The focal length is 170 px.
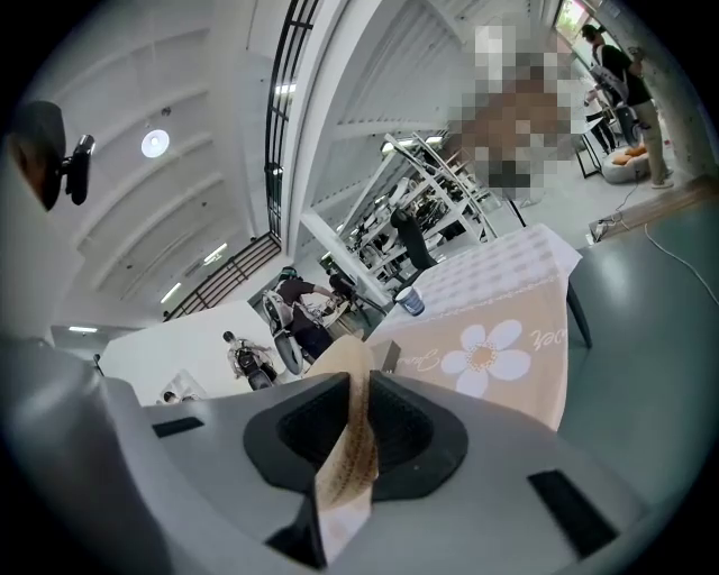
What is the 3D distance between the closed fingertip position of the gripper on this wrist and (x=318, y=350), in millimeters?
1622

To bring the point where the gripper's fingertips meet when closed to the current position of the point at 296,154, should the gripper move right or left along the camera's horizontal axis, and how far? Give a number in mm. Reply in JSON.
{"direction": "left", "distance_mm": 847}

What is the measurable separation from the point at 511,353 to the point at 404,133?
4.36m

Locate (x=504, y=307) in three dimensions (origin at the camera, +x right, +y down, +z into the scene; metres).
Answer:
(0.318, 0.040, 0.309)

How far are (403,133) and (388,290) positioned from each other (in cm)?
338.0

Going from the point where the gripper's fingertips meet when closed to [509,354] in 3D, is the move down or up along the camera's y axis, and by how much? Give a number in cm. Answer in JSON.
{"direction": "down", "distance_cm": 6.0}

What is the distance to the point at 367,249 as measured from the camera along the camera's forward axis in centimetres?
418.9

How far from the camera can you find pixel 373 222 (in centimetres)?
224.5

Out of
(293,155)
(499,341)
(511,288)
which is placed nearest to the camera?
(499,341)

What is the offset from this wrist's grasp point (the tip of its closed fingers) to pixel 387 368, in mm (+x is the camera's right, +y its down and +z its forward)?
(74, 155, 307)

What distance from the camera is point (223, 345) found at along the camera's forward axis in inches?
98.46

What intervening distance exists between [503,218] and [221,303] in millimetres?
7273

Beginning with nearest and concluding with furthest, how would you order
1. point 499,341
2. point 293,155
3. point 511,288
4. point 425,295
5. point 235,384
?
1. point 499,341
2. point 511,288
3. point 425,295
4. point 293,155
5. point 235,384

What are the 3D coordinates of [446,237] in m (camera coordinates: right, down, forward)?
(1.262, -0.763, 2.305)

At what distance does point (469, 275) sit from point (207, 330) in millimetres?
3828

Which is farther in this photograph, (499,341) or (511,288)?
(511,288)

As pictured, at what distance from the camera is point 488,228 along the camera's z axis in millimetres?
1660

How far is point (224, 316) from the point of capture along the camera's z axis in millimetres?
2700

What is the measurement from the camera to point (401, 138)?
9.202 ft

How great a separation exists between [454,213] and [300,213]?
100.41 inches

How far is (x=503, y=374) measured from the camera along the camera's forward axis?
210mm

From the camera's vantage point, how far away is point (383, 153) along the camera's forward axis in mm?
2694

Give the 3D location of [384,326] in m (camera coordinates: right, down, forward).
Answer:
(0.103, 0.164, 0.734)

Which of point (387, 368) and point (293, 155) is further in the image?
point (293, 155)

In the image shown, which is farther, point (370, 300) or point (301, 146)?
point (370, 300)

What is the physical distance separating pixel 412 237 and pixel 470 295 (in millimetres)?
1170

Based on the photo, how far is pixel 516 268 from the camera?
35.7 cm
